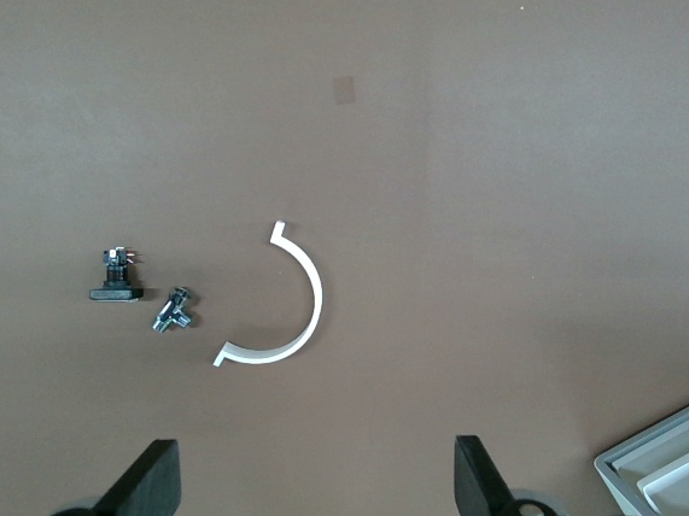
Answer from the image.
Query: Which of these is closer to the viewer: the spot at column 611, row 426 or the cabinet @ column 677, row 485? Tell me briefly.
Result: The cabinet @ column 677, row 485.
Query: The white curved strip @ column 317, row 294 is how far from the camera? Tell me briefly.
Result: It's about 56.6 cm away.
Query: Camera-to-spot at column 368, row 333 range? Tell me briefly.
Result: Its depth is about 58.1 cm.
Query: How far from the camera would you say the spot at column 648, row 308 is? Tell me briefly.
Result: 57.0 cm, roughly.
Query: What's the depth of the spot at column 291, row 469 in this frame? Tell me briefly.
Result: Roughly 61.2 cm.
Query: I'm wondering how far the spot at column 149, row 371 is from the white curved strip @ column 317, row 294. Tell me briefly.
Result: About 24.2 cm apart.
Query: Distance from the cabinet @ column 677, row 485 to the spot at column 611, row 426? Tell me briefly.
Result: About 10.0 cm apart.
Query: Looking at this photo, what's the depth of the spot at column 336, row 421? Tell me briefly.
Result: 60.0 cm.
